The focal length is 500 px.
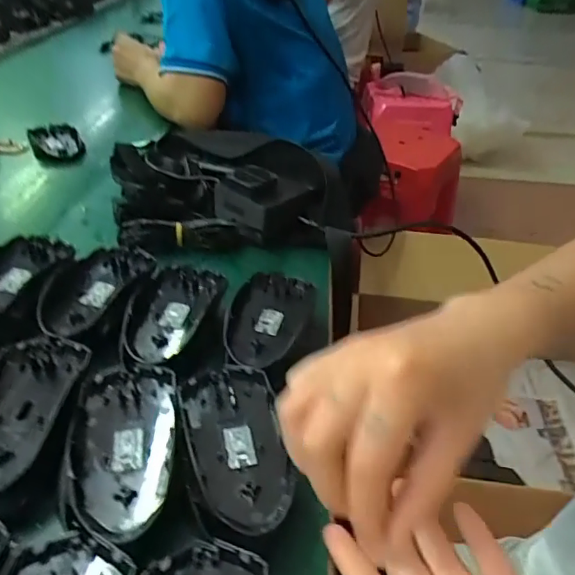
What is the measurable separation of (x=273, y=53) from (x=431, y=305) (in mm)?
565

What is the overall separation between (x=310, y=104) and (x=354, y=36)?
3.805ft

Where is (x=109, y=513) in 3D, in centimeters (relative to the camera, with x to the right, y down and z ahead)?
(-9.7, 12.3, 27.1)

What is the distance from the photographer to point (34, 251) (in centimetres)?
44.1

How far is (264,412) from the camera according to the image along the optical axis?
1.074ft

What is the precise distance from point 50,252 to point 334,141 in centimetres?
59.8

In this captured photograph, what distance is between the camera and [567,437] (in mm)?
932

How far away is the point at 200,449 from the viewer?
0.997ft

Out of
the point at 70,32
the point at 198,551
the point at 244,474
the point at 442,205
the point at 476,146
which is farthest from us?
the point at 476,146

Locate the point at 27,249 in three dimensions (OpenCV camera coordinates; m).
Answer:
(-0.230, -0.034, 0.441)

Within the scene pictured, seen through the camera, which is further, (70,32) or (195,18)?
(70,32)

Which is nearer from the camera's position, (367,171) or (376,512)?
(376,512)

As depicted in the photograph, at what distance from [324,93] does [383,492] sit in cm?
80.3

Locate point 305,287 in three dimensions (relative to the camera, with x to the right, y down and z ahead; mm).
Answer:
(15, 0, 431)

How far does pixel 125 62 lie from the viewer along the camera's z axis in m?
0.869

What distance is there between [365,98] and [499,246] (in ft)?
3.528

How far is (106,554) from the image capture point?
0.249 meters

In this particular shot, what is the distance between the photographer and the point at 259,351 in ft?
1.206

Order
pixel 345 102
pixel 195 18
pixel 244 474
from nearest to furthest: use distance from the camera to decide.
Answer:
pixel 244 474 → pixel 195 18 → pixel 345 102

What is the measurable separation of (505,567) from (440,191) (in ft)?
4.591

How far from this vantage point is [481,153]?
103.25 inches

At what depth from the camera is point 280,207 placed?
0.496 metres

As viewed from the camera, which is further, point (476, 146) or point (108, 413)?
point (476, 146)
